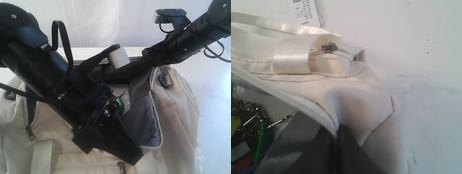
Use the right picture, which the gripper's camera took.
The key tags located at (x=239, y=148) right of the gripper? True or false?
false
wrist cam says up or down from the gripper axis for the key tags located at (x=239, y=148)?
down
How far must the end effector move forward until its tips are level with the key tags located at (x=239, y=148) (mm)?
~97 mm
